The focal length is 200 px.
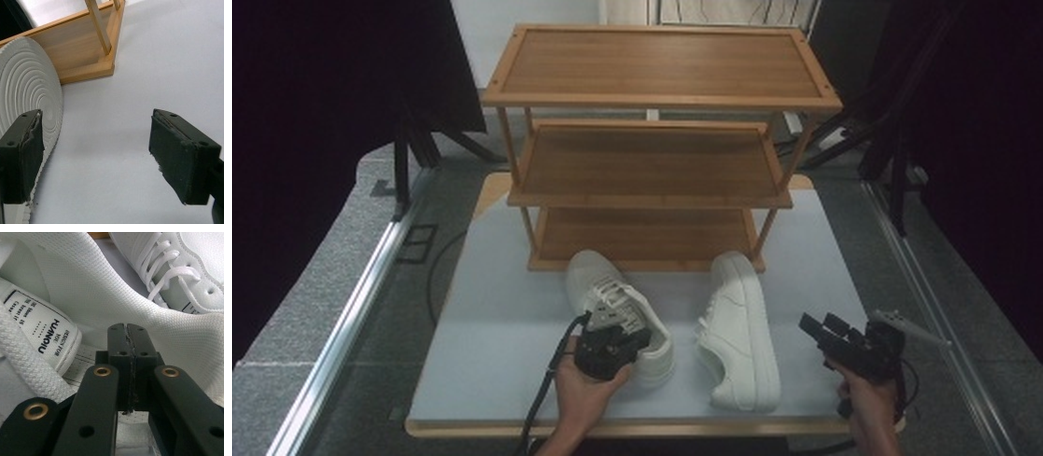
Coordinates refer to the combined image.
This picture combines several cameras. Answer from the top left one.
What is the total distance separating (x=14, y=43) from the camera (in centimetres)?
17.6

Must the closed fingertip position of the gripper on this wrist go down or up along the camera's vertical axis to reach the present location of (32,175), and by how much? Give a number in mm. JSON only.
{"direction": "down", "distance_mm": 19}

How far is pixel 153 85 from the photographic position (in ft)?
0.77

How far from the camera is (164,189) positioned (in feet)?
0.52

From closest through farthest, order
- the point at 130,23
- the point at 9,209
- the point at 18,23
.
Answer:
the point at 9,209 < the point at 130,23 < the point at 18,23

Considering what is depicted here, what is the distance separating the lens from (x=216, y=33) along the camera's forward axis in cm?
26.0

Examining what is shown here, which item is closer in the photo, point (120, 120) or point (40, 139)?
point (40, 139)

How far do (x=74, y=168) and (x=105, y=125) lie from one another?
55 millimetres

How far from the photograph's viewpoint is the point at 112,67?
0.874 feet

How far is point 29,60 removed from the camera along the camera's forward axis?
19.3 cm

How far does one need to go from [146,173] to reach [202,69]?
0.13 metres

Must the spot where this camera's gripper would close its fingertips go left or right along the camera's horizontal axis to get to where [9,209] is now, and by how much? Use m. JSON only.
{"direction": "left", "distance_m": 0.063}

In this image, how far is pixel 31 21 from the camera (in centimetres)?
179.5

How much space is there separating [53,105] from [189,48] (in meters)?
0.17

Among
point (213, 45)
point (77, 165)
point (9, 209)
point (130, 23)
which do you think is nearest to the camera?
point (9, 209)

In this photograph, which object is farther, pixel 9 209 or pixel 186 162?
pixel 9 209

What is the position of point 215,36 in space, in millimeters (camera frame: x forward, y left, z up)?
(256, -117, 87)

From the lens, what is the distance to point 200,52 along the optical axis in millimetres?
245

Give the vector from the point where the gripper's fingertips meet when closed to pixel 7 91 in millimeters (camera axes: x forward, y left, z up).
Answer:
(40, 74, 23)

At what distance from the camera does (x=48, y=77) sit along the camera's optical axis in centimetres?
22.2

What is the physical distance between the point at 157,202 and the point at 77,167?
0.08 meters

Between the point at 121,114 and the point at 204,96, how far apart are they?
0.08 m

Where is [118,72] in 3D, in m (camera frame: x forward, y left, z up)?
(0.266, -0.008, 0.051)

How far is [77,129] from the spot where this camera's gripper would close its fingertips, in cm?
11.5

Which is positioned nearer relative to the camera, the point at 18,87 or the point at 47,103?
the point at 18,87

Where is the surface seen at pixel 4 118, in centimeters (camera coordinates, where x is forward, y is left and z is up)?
(14.5, 8.3, -0.5)
